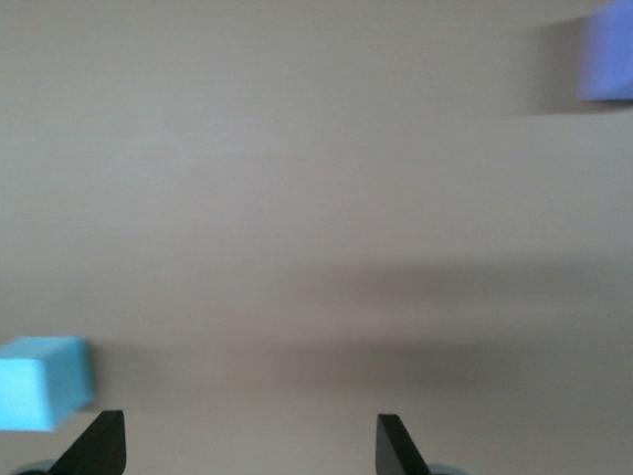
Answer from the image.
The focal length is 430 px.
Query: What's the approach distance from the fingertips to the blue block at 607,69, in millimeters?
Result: ~152 millimeters
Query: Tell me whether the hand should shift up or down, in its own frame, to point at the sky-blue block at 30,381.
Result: down
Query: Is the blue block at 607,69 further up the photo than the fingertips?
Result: yes
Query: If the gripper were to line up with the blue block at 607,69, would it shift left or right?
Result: right
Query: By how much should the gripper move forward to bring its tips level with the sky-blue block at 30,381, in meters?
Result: ~0.171 meters
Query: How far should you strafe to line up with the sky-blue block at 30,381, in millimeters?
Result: left 189 millimeters
